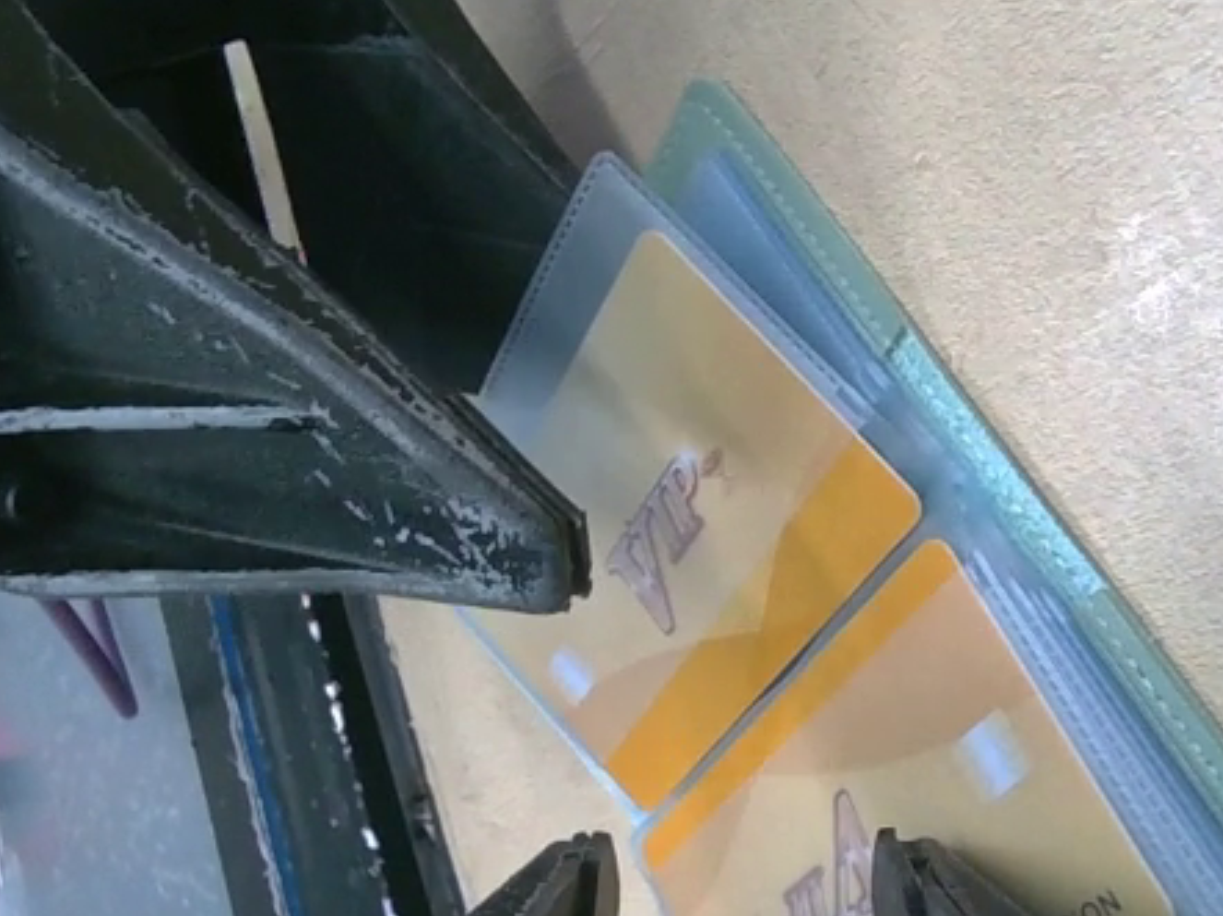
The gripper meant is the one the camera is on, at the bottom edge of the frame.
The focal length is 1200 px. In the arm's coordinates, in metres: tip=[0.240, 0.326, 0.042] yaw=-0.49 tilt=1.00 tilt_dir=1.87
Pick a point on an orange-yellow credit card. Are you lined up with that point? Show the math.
Orange-yellow credit card: at (737, 493)
Spot straight below the gripper: (926, 835)
Error right in the picture ≈ -0.025 m
Error up in the picture ≈ 0.047 m
Picture right, in the arm's axes = (cos(yaw), sin(yaw)) = (cos(-0.49), sin(-0.49)) = (0.882, -0.471)
Picture up, in the arm's axes = (-sin(yaw), cos(yaw)) = (0.471, 0.882)
Move = error right * picture right + error up * picture up = -0.025 * (0.882, -0.471) + 0.047 * (0.471, 0.882) = (0.000, 0.053) m
Goal = tip + move = (0.240, 0.326) + (0.000, 0.053) = (0.240, 0.379) m
Length of the move = sqrt(0.000^2 + 0.053^2) = 0.053 m
Lined up (within 0.02 m)? 0.053 >= 0.02, so no
